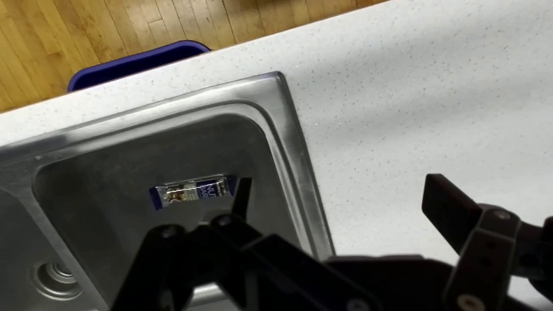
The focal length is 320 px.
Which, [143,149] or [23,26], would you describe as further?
[23,26]

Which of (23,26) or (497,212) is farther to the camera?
(23,26)

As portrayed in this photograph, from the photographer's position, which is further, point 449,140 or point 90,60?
point 90,60

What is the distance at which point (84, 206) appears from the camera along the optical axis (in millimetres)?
560

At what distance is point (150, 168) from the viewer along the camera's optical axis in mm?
588

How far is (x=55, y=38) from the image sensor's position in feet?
4.115

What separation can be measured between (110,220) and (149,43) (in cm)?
88.2

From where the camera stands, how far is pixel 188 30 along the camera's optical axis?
1236 millimetres

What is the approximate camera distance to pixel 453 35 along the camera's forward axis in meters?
0.381

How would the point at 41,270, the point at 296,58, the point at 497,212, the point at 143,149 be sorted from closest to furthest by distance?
the point at 497,212, the point at 296,58, the point at 143,149, the point at 41,270

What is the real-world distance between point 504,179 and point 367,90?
251mm

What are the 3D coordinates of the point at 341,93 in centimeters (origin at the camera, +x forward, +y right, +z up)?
(40.7, 8.1, 7.6)

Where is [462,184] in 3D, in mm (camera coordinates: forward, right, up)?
(462, 268, -48)

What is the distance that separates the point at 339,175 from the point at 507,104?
23.8cm

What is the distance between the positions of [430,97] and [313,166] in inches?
6.98

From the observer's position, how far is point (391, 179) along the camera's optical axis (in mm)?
458

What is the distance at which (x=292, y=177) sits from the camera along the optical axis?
45.4cm

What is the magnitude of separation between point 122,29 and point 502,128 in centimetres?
130.4

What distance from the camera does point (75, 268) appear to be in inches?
20.74

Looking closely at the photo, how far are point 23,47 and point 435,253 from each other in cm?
159.8

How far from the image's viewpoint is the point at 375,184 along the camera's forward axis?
0.461 m

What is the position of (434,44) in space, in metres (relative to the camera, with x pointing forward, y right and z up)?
(0.385, 0.189, 0.132)

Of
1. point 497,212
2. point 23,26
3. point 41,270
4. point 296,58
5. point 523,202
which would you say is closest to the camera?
point 497,212
